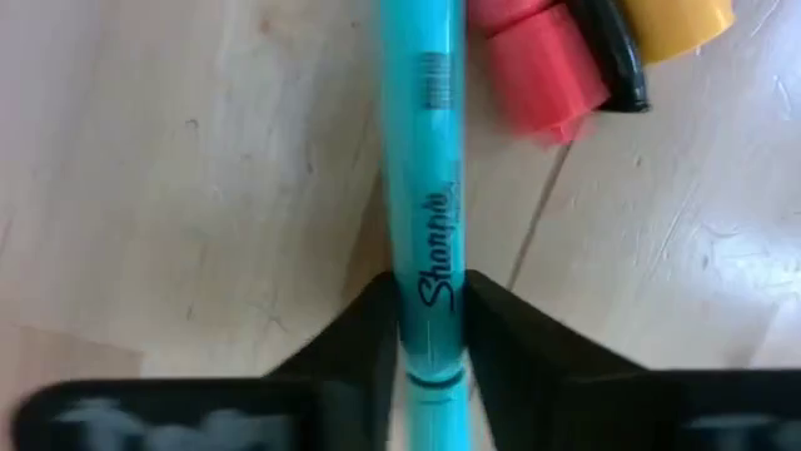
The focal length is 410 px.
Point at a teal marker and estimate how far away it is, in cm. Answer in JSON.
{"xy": [421, 23], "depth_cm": 7.5}
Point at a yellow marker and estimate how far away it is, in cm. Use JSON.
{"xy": [673, 24], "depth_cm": 8.4}
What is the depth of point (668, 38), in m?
0.08
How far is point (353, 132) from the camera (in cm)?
9.5
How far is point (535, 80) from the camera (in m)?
0.09
